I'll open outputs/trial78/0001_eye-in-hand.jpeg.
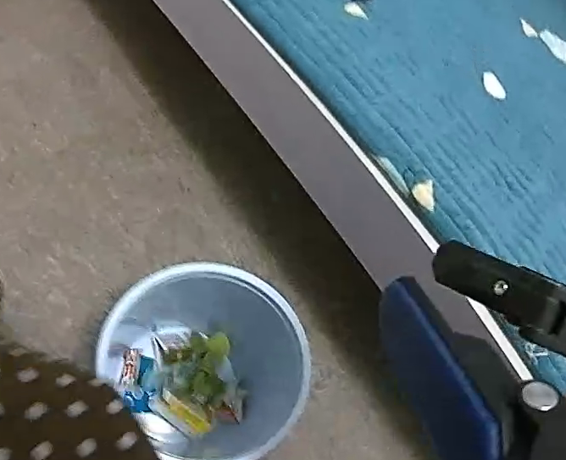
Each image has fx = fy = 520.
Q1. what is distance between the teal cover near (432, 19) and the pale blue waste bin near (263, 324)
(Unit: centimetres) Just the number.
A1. 48.3

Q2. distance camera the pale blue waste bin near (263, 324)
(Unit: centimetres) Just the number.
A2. 67.3

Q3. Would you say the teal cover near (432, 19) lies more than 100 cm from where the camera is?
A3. no

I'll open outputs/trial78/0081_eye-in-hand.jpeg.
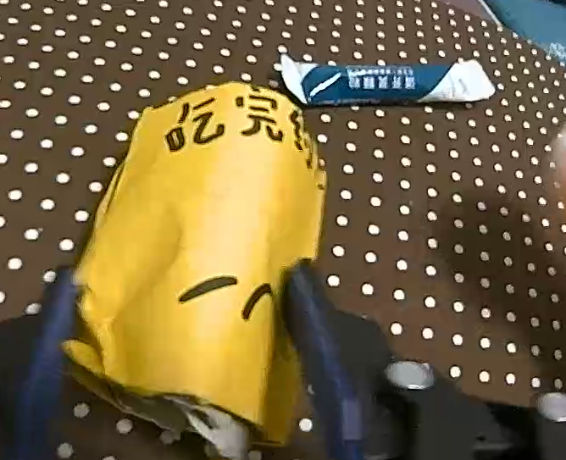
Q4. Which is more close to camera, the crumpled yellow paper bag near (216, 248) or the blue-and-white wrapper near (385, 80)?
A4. crumpled yellow paper bag

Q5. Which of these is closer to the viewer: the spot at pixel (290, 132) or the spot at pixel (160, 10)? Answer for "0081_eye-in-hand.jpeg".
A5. spot at pixel (290, 132)

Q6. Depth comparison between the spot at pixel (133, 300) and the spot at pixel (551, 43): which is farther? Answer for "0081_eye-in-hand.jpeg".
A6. spot at pixel (551, 43)

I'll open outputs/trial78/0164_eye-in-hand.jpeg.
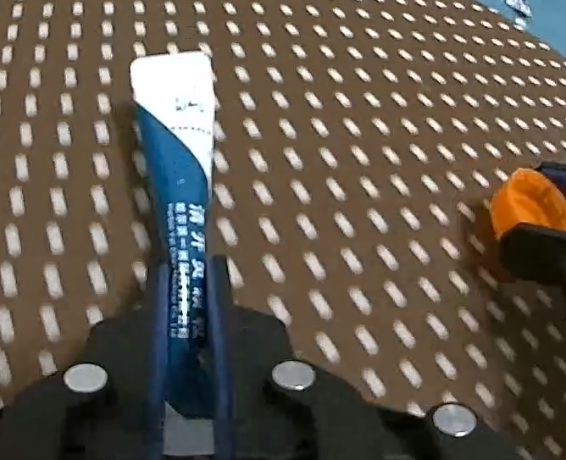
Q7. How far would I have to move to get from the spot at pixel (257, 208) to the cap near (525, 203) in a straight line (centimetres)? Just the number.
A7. 9.1

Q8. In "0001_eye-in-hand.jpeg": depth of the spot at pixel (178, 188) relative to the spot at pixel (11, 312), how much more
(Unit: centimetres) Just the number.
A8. 18.1

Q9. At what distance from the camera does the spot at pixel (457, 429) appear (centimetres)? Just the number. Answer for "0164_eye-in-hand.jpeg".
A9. 7.5

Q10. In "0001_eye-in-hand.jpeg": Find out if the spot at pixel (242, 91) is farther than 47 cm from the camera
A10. yes

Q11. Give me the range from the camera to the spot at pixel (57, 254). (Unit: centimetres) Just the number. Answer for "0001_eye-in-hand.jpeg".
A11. 81.6

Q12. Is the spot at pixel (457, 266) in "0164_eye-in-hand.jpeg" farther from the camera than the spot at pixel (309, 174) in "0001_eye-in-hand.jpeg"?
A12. no

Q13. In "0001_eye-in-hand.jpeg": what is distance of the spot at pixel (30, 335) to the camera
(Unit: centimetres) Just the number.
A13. 75.1

